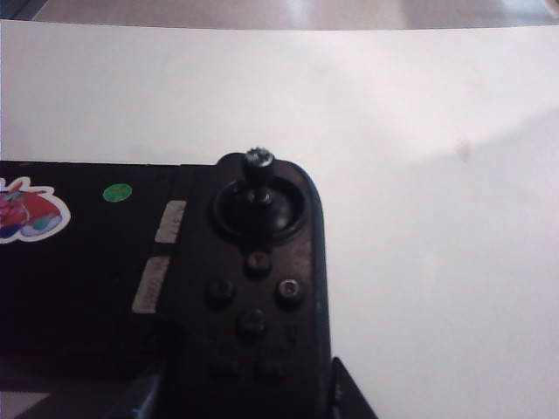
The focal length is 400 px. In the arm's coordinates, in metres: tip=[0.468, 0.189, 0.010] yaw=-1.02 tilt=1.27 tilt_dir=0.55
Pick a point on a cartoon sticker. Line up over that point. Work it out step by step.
Cartoon sticker: pixel (33, 214)
Where the gripper would land: (247, 362)
Error right in the image ≈ -0.081 m
Error up in the image ≈ 0.055 m
Image right, in the arm's axes = (cos(yaw), sin(yaw)) = (cos(-1.02), sin(-1.02)) = (0.523, -0.852)
Image up, in the arm's axes = (-sin(yaw), cos(yaw)) = (0.852, 0.523)
Move = error right · image right + error up · image up = -0.081 · (0.523, -0.852) + 0.055 · (0.852, 0.523) = (0.004, 0.098) m
New position = tip + move = (0.468, 0.189) + (0.004, 0.098) = (0.472, 0.287) m
Distance to move = √(0.004² + 0.098²) = 0.098 m
Lined up before moving (within 0.02 m)? 0.098 ≥ 0.02, so no
